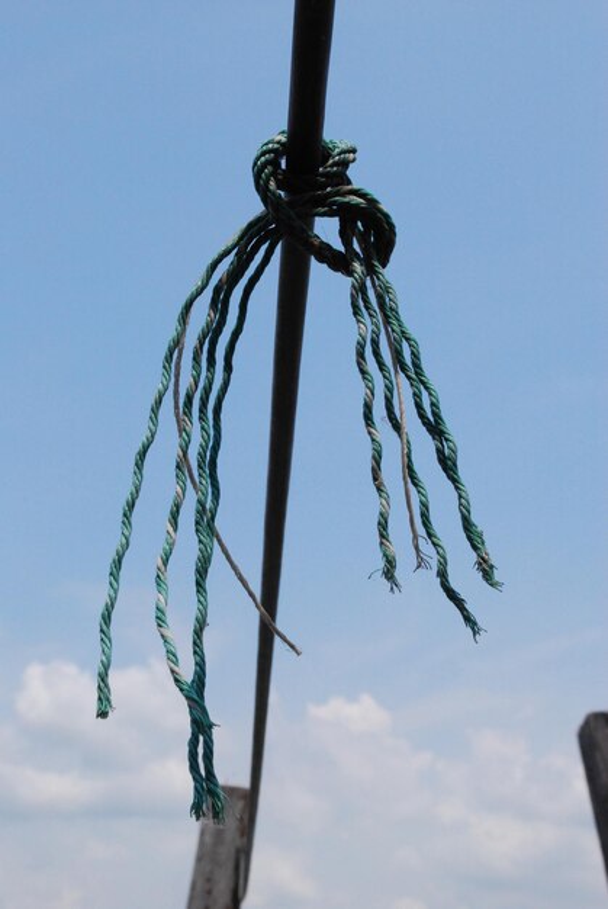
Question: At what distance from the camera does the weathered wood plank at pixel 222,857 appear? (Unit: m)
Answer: 2.587 meters.

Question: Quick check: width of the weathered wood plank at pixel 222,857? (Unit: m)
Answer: 0.089 meters.

